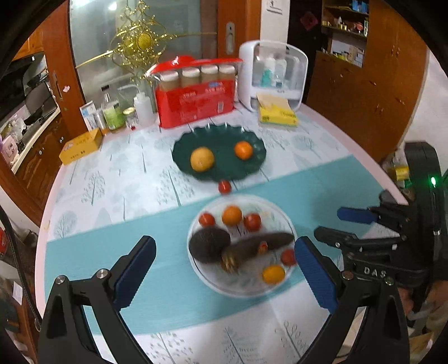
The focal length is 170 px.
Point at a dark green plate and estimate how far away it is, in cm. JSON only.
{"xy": [220, 139], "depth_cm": 48.7}
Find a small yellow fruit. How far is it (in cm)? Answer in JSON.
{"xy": [201, 158], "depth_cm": 37.1}
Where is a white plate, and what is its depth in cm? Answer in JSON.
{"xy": [248, 283], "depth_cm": 25.0}
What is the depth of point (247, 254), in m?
0.24
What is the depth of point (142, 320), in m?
0.20
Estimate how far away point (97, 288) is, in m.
0.05
